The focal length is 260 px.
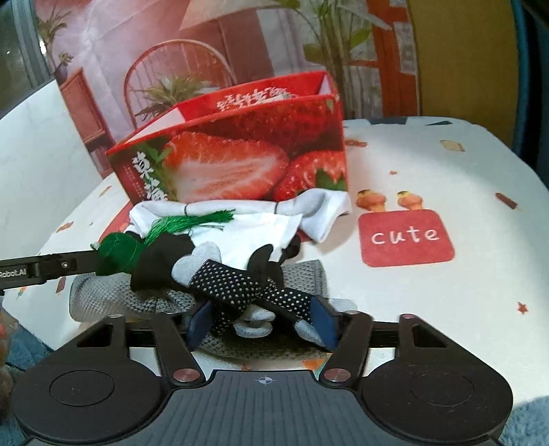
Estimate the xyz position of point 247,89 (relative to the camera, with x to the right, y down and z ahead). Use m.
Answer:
(-0.028, -0.275, 0.410)

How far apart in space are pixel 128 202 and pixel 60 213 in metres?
0.930

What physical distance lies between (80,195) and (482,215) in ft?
4.834

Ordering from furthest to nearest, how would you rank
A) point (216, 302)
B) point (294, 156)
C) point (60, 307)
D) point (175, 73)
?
point (175, 73) > point (60, 307) > point (294, 156) > point (216, 302)

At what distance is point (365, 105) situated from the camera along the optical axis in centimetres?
58.9

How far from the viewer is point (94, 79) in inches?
25.49

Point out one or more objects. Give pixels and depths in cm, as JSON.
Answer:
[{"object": "white cartoon-print tablecloth", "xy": [446, 172], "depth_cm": 28.5}]

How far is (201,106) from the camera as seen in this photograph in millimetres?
447

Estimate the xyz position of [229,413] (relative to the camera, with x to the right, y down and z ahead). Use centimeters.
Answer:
(-0.7, 3.6, 4.5)

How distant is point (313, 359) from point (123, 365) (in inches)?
5.62

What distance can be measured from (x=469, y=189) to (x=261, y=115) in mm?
275

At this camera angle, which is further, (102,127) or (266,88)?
(102,127)

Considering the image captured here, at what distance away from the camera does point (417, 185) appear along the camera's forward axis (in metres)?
0.281

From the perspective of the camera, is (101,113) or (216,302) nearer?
(216,302)

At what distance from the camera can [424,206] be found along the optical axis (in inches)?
9.86

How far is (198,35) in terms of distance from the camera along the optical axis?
1.753 ft

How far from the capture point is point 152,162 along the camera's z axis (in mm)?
293

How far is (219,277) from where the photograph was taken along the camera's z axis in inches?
5.55
